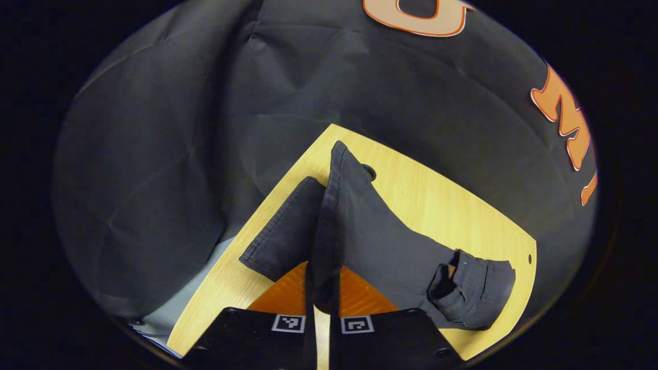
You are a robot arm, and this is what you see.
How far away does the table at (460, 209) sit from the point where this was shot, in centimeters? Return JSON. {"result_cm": 41.4}
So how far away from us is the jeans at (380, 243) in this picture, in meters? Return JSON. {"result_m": 0.275}
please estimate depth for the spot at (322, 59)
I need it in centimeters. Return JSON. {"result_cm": 38.6}
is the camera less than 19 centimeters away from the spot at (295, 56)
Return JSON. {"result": false}
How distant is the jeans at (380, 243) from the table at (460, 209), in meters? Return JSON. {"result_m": 0.320}
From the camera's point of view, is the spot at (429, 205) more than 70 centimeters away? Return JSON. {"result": false}
